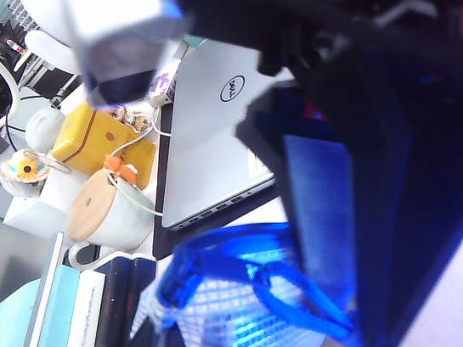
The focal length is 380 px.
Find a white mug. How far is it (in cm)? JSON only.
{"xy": [103, 218], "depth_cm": 46.3}
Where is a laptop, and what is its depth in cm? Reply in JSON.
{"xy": [214, 171], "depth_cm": 42.9}
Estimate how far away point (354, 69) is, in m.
0.089
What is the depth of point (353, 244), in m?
0.105
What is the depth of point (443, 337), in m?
0.228
